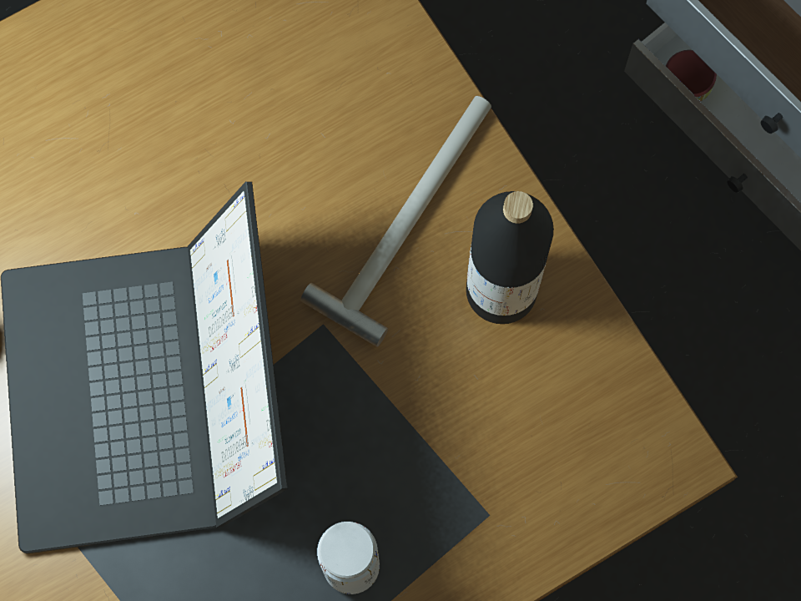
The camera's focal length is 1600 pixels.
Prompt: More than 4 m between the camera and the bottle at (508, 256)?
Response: no

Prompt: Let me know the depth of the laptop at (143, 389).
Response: I'd estimate 1.93 m.

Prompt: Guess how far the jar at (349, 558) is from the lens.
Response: The jar at (349, 558) sits about 1.74 m away.

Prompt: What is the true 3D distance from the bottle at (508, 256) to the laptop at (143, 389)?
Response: It comes to 0.50 m.

